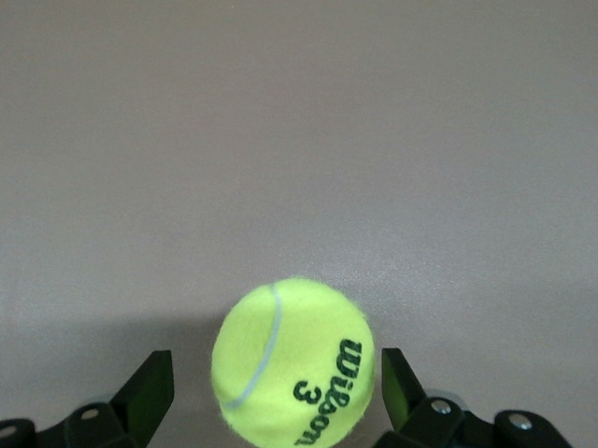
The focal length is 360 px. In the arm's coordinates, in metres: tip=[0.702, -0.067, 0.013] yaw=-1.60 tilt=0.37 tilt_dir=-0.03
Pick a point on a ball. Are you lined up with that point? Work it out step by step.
Ball: at (294, 364)
Going straight down, the gripper lands at: (277, 356)
Offset right in the picture ~ 0.008 m
Offset up in the picture ~ 0.001 m
Picture right, in the arm's axes = (cos(yaw), sin(yaw)) = (cos(-1.60), sin(-1.60)) = (-0.029, -1.000)
Picture up, in the arm's axes = (-sin(yaw), cos(yaw)) = (1.000, -0.029)
Move = offset right * picture right + offset up * picture up = 0.008 * (-0.029, -1.000) + 0.001 * (1.000, -0.029) = (0.001, -0.008) m
Goal = tip + move = (0.702, -0.067) + (0.001, -0.008) = (0.703, -0.075) m
Length of the move = sqrt(0.001**2 + (-0.008)**2) = 0.008 m
Lined up (within 0.02 m)? 0.008 < 0.02, so yes
